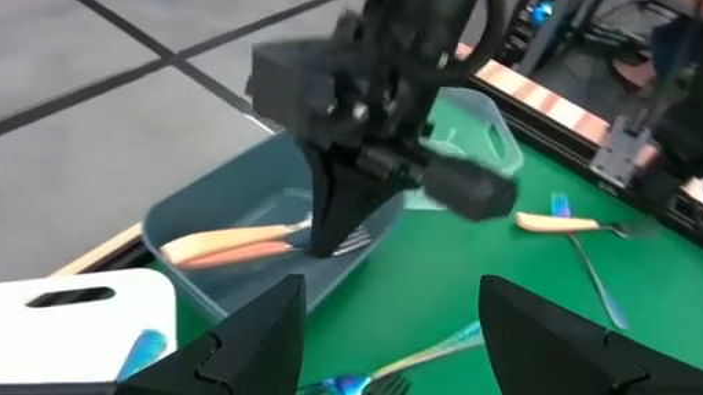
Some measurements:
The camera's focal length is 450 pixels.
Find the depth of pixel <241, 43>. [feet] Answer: Around 7.4 feet.
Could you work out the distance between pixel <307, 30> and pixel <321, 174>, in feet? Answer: Roughly 7.8 feet.
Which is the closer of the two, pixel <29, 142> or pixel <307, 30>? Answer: The nearer one is pixel <29, 142>.
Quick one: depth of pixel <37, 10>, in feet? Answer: Close to 6.9 feet.
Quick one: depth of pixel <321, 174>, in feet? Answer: Somewhere near 0.9 feet.
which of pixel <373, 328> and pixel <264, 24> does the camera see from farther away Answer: Farther: pixel <264, 24>
